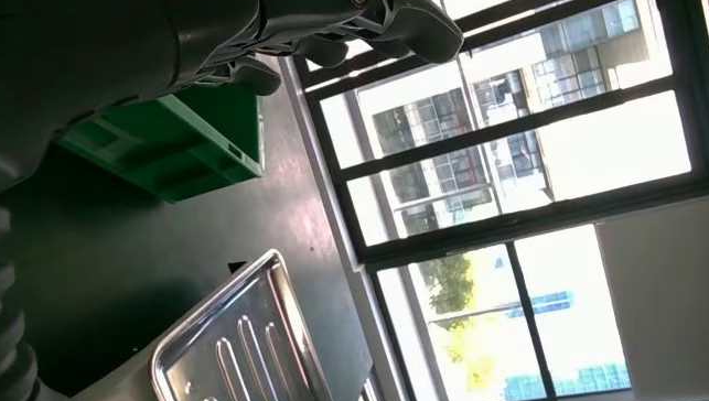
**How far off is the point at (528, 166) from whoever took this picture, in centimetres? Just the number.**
300.4

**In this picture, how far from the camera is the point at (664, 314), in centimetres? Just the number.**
269.2

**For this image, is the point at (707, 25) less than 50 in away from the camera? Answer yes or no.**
no

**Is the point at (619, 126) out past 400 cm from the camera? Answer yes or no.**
no

